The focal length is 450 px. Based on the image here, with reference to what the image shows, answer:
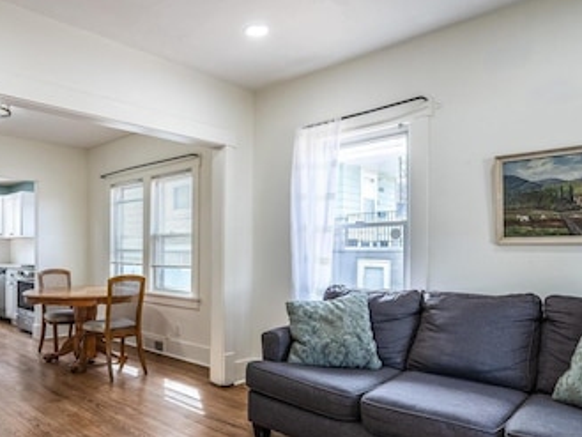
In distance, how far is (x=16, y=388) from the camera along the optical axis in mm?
3368

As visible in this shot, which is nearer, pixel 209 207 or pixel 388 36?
pixel 388 36

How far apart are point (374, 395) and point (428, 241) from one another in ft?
4.31

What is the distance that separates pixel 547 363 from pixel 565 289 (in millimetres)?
502

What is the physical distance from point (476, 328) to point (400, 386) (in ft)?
1.96

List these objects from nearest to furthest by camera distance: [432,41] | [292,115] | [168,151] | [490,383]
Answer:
[490,383]
[432,41]
[292,115]
[168,151]

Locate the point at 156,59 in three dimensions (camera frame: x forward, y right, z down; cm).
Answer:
(349, -108, -123)

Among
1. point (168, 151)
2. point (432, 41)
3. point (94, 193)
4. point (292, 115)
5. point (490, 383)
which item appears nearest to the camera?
point (490, 383)

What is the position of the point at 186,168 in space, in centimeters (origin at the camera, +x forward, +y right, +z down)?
(485, -118, -53)

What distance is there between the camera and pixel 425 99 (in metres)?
3.35

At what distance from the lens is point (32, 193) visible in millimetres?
5908

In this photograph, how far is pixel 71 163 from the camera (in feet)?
19.9

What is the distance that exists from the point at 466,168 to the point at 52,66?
278 centimetres

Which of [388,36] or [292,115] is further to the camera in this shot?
[292,115]

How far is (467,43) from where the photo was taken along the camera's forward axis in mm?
3249

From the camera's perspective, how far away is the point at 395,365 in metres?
2.86

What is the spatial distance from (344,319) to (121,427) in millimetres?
1653

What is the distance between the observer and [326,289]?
140 inches

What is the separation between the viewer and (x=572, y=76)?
2.91m

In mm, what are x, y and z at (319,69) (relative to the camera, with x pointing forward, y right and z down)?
(3905, 181, -1198)

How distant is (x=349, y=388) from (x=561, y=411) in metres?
0.92

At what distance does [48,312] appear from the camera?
184 inches

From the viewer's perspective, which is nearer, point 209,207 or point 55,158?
point 209,207
